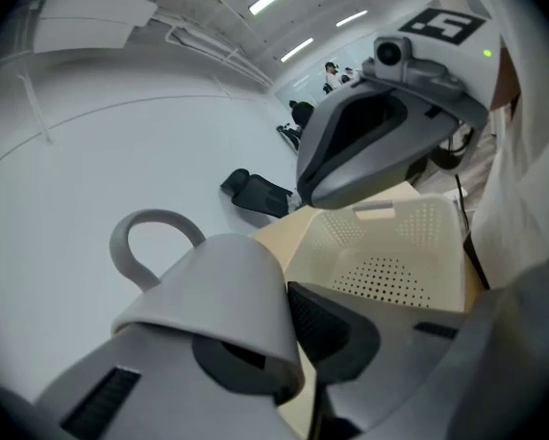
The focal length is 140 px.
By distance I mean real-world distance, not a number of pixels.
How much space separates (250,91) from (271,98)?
1974mm

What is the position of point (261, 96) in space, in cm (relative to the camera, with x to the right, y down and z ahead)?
(-40.4, -354.6, 338.4)

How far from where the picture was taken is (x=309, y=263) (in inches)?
11.26

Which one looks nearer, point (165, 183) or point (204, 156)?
point (165, 183)

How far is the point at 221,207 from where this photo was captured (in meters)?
1.061

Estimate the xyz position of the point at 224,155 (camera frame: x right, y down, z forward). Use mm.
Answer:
(-490, -625, 1297)

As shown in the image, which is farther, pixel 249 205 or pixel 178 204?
pixel 249 205

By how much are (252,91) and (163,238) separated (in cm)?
407.7

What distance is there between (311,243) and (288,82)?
19.915 ft

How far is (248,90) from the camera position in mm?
2746

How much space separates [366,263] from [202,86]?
8.149 feet

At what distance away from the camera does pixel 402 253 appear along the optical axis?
23.0 centimetres

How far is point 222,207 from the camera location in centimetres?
107.0

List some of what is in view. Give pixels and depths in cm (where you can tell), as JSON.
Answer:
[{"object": "basket", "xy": [400, 252], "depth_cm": 23.4}, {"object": "cup", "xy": [208, 299]}]

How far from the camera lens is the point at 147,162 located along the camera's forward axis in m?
0.687

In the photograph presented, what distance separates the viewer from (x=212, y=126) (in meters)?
1.296

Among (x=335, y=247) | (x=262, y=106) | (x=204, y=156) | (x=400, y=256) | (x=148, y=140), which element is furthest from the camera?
(x=262, y=106)

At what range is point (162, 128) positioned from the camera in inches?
32.31
